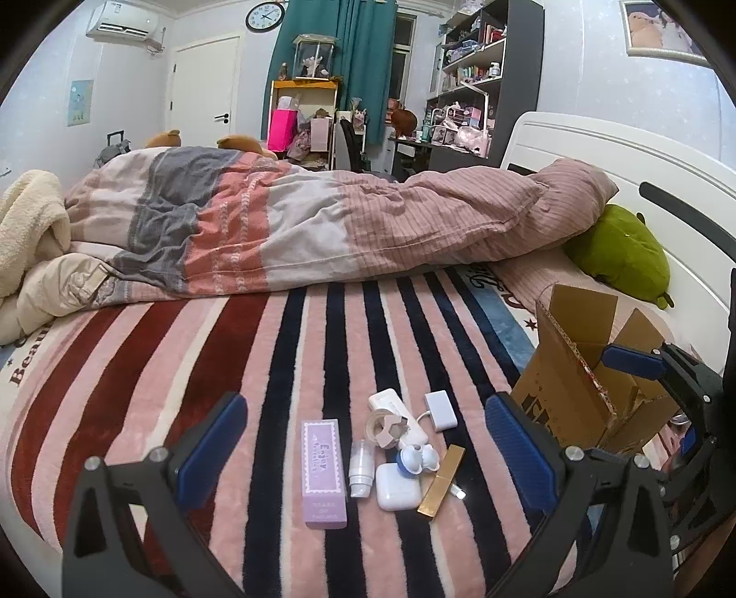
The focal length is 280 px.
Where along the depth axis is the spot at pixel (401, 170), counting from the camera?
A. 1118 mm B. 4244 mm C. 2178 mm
C.
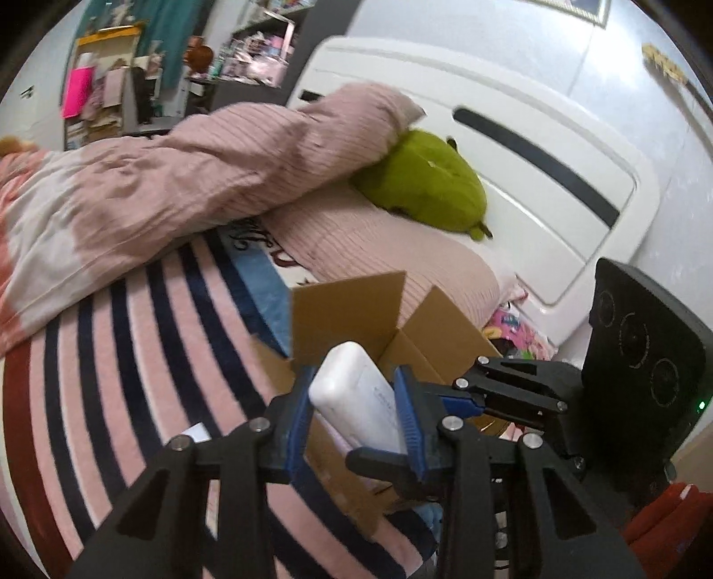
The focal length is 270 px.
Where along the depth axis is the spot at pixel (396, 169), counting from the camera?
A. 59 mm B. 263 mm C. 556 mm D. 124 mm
C.
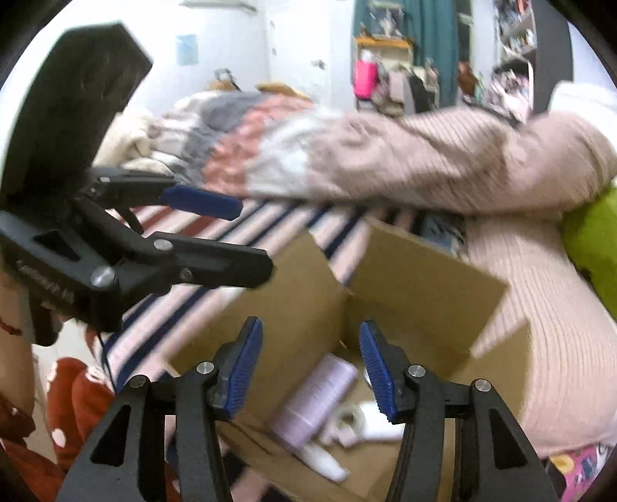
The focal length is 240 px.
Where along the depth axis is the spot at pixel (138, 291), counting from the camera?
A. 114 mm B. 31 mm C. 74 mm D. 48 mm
C.
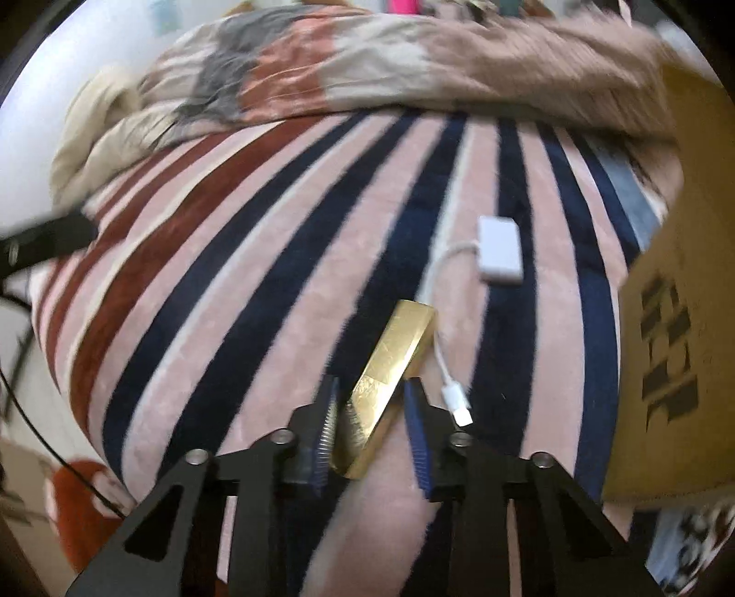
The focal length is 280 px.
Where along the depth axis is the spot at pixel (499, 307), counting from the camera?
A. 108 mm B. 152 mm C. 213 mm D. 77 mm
B.
